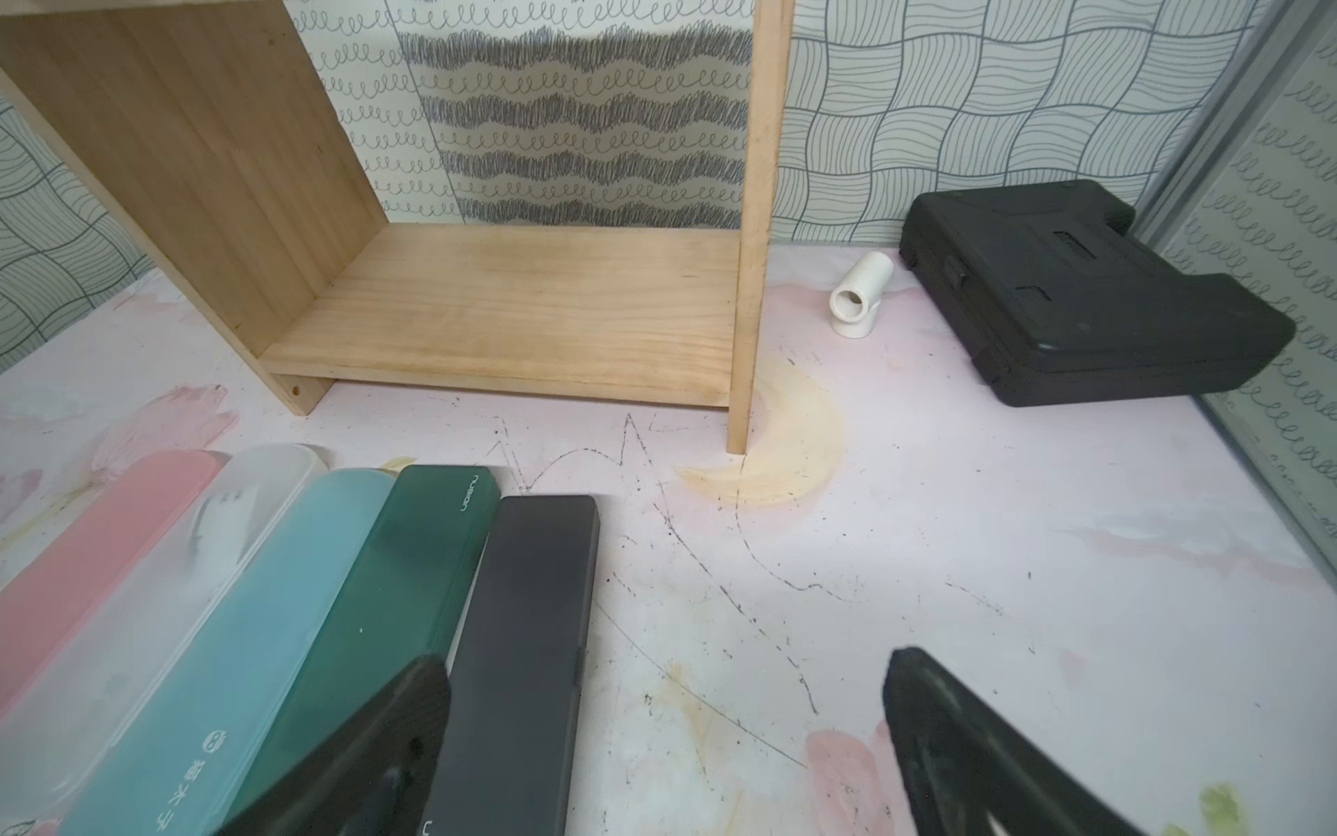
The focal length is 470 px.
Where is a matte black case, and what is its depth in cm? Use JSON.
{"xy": [508, 744], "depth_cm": 23.3}
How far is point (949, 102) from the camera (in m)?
0.465
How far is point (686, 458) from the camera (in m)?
0.365
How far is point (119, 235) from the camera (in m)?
0.607
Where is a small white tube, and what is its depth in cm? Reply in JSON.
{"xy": [856, 297], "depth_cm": 41.8}
